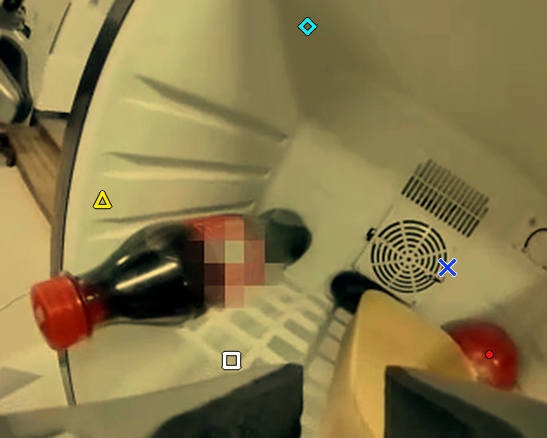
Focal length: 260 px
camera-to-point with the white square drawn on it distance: 16 centimeters
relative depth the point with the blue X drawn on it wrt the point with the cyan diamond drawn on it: 5 centimeters
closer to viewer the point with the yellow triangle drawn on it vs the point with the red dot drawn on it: the point with the yellow triangle drawn on it
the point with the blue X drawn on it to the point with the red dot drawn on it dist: 10 centimeters
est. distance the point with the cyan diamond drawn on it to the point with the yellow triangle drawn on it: 18 centimeters
